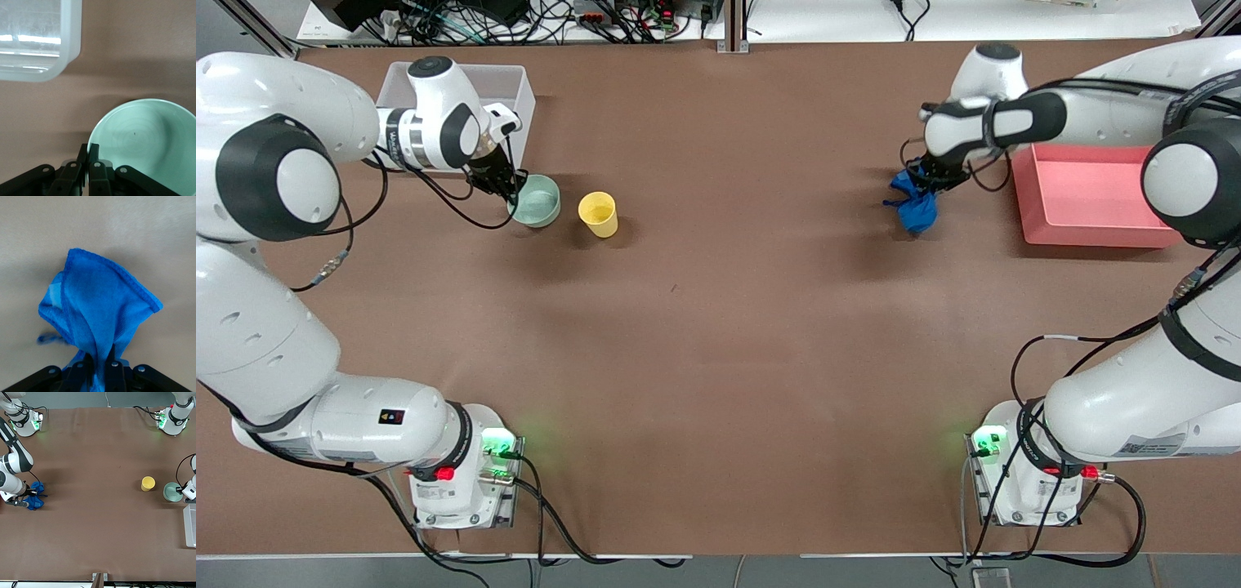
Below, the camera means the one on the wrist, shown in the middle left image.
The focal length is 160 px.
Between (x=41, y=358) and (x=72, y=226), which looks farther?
(x=41, y=358)

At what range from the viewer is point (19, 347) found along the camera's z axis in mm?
201

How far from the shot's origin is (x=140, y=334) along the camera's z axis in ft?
0.61

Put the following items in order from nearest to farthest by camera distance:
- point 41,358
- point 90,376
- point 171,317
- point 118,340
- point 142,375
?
point 142,375 < point 90,376 < point 118,340 < point 171,317 < point 41,358

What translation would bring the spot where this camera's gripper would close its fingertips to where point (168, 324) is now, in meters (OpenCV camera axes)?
(0.080, -0.025, 0.015)

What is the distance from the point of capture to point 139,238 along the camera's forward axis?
0.15 meters

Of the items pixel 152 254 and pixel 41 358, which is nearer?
pixel 152 254

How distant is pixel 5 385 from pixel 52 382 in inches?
6.30

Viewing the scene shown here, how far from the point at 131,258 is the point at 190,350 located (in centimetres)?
13.8

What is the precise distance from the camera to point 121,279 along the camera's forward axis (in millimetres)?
154

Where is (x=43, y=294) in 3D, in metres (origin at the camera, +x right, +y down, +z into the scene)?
(-0.059, 0.001, 0.179)

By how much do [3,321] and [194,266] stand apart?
222 mm

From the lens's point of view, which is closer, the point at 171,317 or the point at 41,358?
the point at 171,317

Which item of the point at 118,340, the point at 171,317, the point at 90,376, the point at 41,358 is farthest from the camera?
the point at 41,358

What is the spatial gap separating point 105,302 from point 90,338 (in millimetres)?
34

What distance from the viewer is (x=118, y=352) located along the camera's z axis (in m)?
0.15

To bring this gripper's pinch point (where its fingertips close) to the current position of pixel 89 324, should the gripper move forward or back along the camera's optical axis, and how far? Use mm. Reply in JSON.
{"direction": "back", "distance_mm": 23}

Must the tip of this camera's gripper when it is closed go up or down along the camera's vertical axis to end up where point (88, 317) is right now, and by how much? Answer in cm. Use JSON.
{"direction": "up", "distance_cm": 3.9}

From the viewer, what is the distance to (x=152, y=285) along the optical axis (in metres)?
0.17

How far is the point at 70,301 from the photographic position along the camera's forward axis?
0.15 meters

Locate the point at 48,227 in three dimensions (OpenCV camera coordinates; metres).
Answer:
(-0.048, -0.065, 0.158)

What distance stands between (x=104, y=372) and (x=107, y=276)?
0.278 ft

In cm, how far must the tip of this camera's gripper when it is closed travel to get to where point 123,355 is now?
4.5

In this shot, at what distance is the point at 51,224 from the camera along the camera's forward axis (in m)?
0.16

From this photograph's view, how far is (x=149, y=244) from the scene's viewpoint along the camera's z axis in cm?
15.6

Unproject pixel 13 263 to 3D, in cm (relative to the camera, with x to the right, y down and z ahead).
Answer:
(-8.8, -3.1, 17.1)

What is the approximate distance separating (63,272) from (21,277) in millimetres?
51
